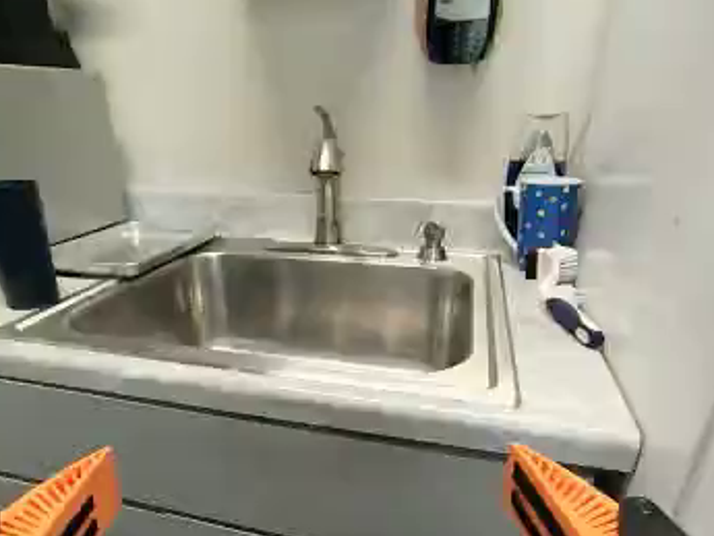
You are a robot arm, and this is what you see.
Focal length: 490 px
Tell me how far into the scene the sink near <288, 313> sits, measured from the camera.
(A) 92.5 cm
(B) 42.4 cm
(A) 92.5 cm

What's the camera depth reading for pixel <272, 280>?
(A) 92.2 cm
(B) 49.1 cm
(A) 92.2 cm

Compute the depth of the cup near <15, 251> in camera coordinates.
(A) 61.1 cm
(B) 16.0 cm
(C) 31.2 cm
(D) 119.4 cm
(A) 61.1 cm

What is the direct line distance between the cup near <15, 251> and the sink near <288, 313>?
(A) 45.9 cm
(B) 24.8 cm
(A) 45.9 cm

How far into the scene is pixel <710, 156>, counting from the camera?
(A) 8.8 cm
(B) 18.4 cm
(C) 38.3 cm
(C) 38.3 cm

